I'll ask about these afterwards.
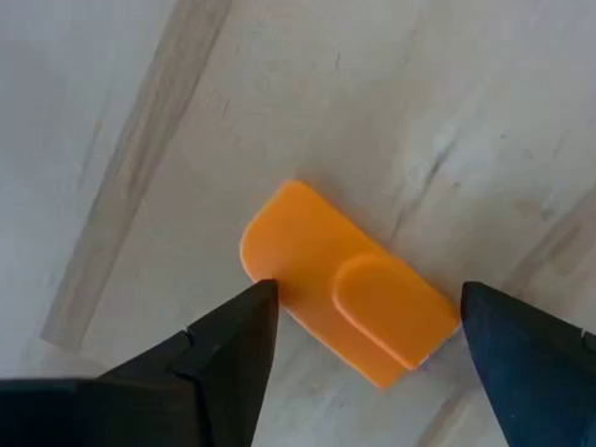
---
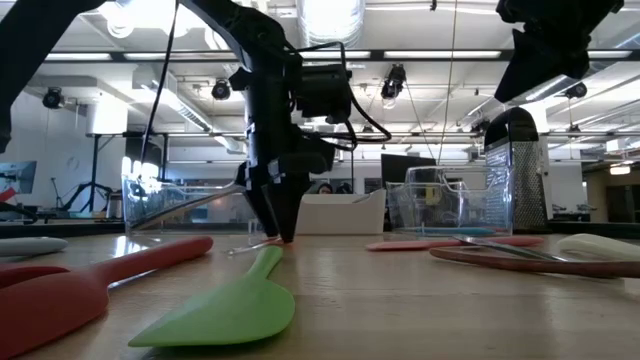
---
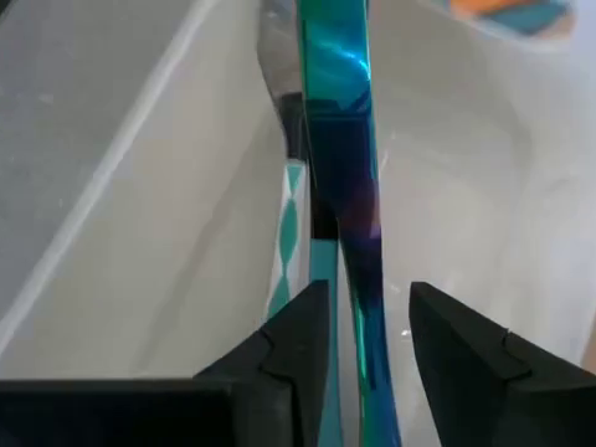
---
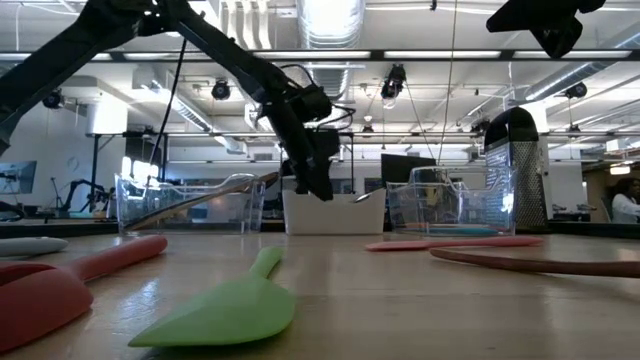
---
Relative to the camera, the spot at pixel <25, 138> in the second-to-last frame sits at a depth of 19.2 cm.
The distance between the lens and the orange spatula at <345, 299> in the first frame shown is 10.6 cm.
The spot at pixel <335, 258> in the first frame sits 10.5 cm from the camera.
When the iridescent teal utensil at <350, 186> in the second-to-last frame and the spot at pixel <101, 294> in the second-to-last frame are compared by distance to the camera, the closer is the iridescent teal utensil at <350, 186> in the second-to-last frame.
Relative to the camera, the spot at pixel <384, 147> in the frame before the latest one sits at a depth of 17.4 cm.
